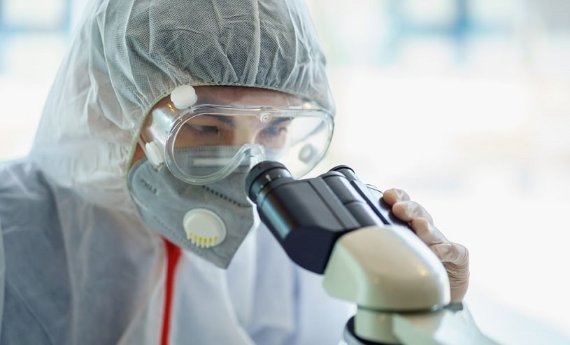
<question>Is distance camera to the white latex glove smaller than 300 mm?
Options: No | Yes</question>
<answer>No</answer>
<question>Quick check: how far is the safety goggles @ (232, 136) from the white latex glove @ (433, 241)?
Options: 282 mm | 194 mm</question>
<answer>194 mm</answer>
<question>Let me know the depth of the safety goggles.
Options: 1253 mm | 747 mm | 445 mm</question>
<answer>747 mm</answer>
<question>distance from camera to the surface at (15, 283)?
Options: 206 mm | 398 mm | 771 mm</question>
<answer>771 mm</answer>
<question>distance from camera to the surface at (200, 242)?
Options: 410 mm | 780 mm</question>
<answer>780 mm</answer>
